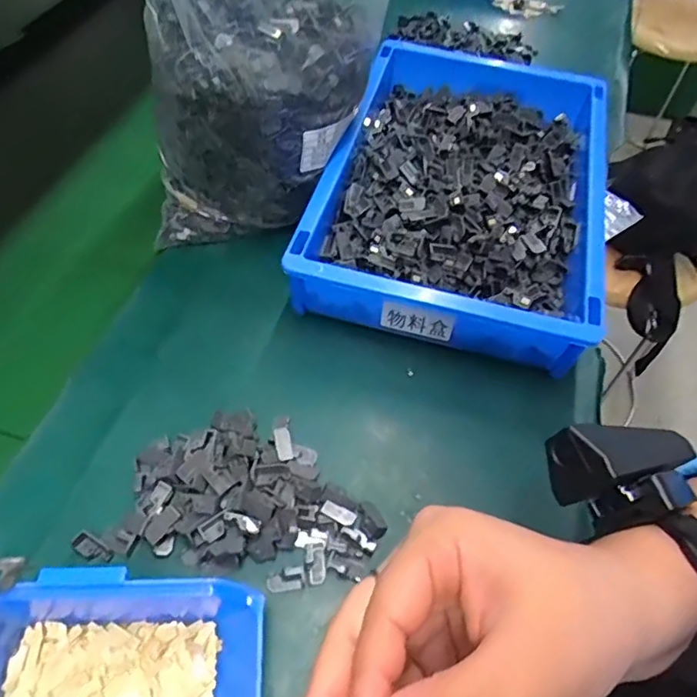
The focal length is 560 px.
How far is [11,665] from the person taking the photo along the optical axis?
0.280m

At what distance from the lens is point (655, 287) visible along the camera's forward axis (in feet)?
2.759

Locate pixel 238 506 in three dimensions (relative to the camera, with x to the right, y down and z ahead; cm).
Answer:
(-6.4, 9.2, 32.8)

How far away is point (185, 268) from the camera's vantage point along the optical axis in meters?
0.444

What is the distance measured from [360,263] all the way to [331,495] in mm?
169

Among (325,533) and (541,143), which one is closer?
(325,533)

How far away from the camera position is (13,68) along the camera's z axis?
62.8 centimetres

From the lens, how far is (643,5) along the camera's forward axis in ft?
3.147

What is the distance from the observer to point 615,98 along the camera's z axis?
24.72 inches

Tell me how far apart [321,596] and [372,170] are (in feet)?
1.048

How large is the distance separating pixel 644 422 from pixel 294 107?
126.0 cm

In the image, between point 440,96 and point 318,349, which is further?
point 440,96

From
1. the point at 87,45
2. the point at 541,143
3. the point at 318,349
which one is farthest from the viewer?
the point at 87,45

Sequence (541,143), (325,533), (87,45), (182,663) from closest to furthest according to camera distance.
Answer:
(182,663) → (325,533) → (541,143) → (87,45)

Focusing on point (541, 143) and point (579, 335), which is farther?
point (541, 143)

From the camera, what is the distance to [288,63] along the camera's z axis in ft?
1.235

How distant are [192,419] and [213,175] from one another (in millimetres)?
178

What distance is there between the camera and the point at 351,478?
362mm

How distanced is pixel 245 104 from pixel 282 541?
0.266 metres

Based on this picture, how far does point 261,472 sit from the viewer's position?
341mm

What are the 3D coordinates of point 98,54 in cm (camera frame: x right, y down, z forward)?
(-27.5, -32.4, 62.0)

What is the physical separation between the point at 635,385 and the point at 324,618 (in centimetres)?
118.8

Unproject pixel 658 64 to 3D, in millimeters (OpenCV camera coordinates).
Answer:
(739, -678, 1343)
